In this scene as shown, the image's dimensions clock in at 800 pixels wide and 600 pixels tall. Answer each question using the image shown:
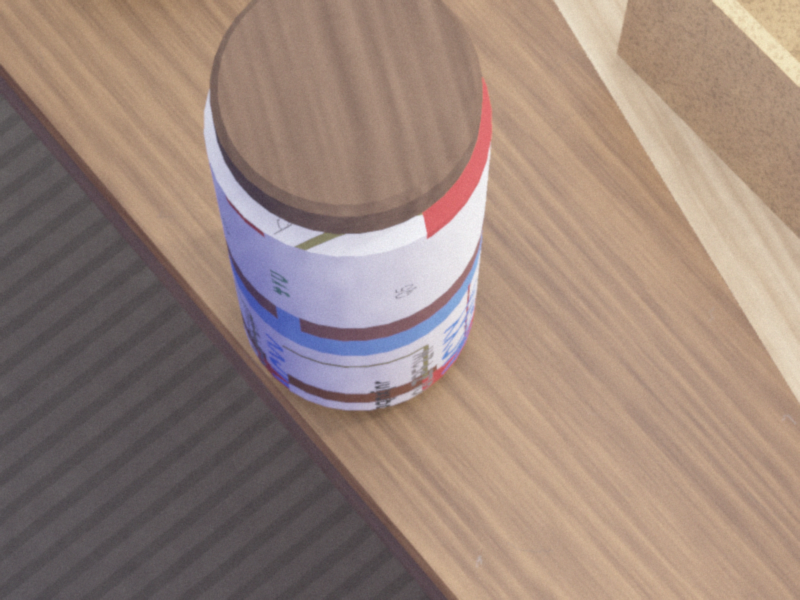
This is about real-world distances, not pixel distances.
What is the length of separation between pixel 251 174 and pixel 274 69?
2.5cm

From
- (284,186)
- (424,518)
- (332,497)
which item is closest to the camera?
(284,186)

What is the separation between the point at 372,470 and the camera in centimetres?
62.2

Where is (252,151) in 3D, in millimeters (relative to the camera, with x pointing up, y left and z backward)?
(32, 32, -490)

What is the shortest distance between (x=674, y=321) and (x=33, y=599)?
2.362 ft

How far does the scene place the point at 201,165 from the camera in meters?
0.65

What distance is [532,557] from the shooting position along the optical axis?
61.4 cm

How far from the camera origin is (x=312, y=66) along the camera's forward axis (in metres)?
0.50

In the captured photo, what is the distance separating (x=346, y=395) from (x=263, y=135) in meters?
0.13

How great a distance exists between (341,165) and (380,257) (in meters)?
0.03

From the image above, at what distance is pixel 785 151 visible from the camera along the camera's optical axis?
2.003 ft

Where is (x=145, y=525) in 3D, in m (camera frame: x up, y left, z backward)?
(-0.129, 0.146, -1.290)

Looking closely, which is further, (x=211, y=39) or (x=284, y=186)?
(x=211, y=39)

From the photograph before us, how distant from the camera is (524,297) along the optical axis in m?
0.64

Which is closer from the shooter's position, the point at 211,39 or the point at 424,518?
the point at 424,518

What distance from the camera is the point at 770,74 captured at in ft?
1.92

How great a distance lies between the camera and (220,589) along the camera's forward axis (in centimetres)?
127.8

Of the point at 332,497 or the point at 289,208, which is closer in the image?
the point at 289,208

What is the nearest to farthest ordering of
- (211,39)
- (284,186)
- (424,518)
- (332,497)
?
(284,186) < (424,518) < (211,39) < (332,497)

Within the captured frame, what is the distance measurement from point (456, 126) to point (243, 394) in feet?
2.74

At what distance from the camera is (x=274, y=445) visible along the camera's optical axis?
1305mm

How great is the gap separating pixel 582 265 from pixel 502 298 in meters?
0.03

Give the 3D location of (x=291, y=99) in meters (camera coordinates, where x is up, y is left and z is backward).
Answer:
(0.044, 0.024, -0.494)
